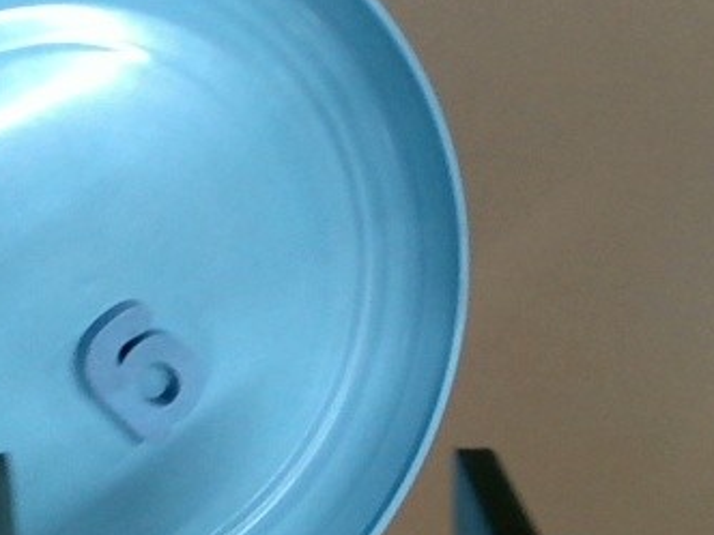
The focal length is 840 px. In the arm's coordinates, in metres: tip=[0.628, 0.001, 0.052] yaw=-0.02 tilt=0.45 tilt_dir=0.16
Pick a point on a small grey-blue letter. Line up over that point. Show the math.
Small grey-blue letter: pixel (136, 372)
Where the gripper would land: (165, 404)
Offset right in the image ≈ -0.006 m
Offset up in the image ≈ 0.009 m
Image right, in the arm's axes = (cos(yaw), sin(yaw)) = (cos(-0.02), sin(-0.02)) = (1.000, -0.020)
Image up, in the arm's axes = (-sin(yaw), cos(yaw)) = (0.020, 1.000)
Move = offset right * image right + offset up * image up = -0.006 * (1.000, -0.020) + 0.009 * (0.020, 1.000) = (-0.006, 0.009) m
New position = tip + move = (0.628, 0.001) + (-0.006, 0.009) = (0.622, 0.010) m
Length of the move = sqrt((-0.006)^2 + 0.009^2) = 0.011 m
Lined up already (within 0.02 m)? 0.011 < 0.02, so yes
